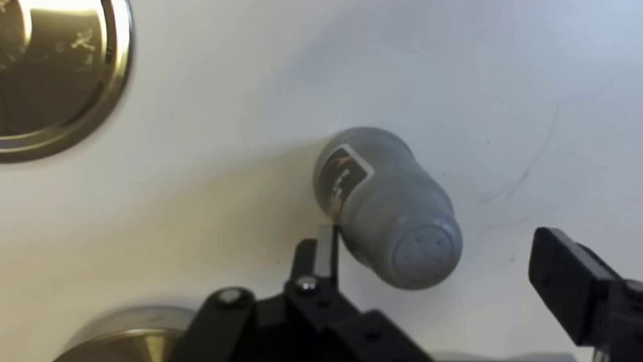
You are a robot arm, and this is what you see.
(1) If I drew a straight line from the surface at (x=388, y=70) to the shaker near (x=381, y=190), how long would it be?
Solution: 6.9 cm.
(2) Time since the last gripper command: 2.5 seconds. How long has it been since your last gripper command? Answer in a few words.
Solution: 2.5 seconds
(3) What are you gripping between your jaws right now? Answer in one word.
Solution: Nothing
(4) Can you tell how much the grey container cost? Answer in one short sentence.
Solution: I can't tell its price from this photo.
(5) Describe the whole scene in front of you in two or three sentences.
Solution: A grey shaker-like container with a dark label and small holes in its top is near the middle of a white surface. Two round, shiny metal objects are partly visible on the left, one at the top and one at the bottom. Black gripper parts reach in from the bottom and the right.
